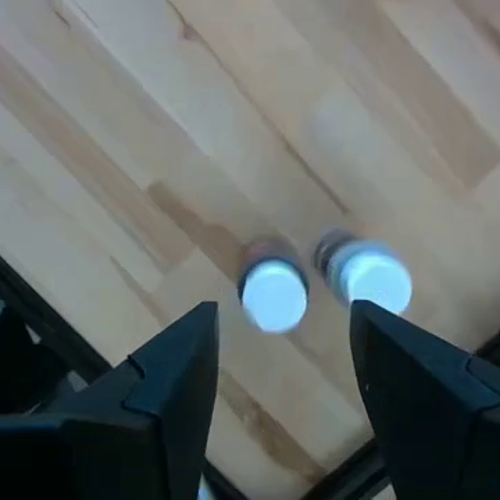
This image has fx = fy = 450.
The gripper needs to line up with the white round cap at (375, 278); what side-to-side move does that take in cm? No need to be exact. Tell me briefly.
Something like 4 cm to the right.
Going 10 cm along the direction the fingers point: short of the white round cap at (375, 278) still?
Nope
